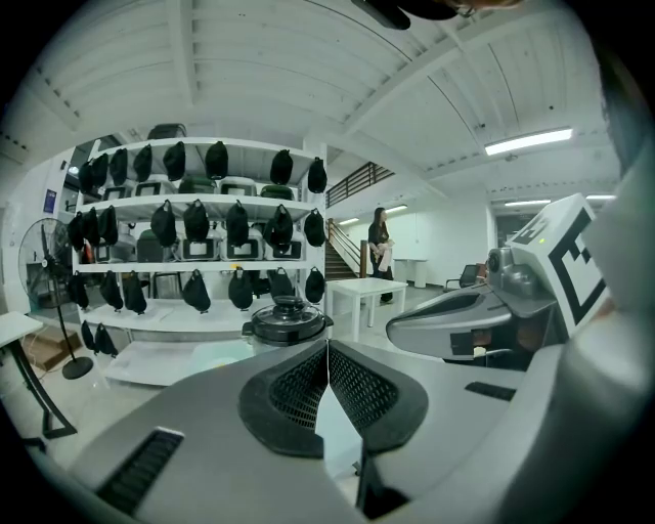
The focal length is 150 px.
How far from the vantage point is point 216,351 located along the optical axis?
0.545 m

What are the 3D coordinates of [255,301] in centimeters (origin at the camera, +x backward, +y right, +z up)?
(-138.5, -67.0, -35.7)

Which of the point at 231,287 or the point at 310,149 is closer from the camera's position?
the point at 231,287

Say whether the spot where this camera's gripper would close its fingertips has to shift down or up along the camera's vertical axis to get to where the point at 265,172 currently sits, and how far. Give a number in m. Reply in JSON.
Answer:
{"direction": "up", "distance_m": 0.921}

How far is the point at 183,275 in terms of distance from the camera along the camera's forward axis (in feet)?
8.131

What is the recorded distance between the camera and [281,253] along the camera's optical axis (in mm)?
1001

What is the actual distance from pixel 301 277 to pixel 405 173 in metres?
2.723

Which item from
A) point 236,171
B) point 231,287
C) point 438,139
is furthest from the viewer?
point 438,139

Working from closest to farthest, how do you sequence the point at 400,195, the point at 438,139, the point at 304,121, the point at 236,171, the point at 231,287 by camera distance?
the point at 231,287
the point at 236,171
the point at 304,121
the point at 438,139
the point at 400,195

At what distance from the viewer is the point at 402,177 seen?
3204mm

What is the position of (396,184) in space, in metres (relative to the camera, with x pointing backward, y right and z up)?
(-3.607, 1.877, 2.103)

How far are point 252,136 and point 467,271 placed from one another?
14.798ft

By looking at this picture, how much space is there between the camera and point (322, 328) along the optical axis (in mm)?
473

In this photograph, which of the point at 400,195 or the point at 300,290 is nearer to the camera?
the point at 300,290

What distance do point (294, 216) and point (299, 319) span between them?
1034mm

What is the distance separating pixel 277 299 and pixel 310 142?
6.168 ft

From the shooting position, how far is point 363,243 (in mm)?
4395

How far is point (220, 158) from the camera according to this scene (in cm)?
72.0

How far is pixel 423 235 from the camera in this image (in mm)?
3886

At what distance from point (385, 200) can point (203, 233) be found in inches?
196.81

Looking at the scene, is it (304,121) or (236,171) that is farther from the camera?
(304,121)

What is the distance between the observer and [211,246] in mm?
967

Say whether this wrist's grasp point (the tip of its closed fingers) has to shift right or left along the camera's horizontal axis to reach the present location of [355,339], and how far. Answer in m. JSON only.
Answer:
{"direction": "right", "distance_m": 0.293}

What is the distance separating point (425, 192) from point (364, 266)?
2770mm

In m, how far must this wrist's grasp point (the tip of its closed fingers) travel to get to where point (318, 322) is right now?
0.382

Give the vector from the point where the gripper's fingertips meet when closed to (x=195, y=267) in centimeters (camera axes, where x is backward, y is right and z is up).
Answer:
(-66.2, -78.7, 3.3)

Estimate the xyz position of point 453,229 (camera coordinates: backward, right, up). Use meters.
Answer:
(-3.163, 3.206, 0.863)
